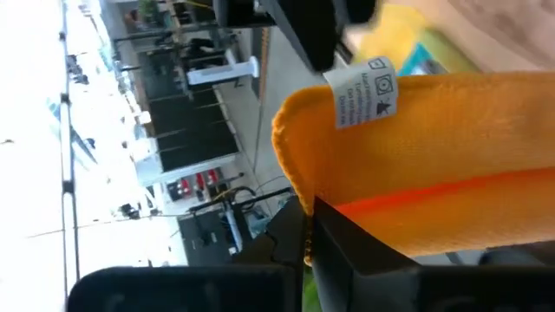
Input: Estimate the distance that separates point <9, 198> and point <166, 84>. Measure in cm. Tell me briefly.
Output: A straight line from point <9, 198> to point <166, 84> would be 229.8 cm long.
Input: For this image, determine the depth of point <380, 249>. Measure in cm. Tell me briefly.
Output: Looking through the camera, point <380, 249> is about 6.4 cm away.
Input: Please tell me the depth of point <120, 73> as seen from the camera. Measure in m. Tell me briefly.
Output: Looking through the camera, point <120, 73> is about 3.969 m away.
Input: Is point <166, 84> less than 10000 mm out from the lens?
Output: Yes.
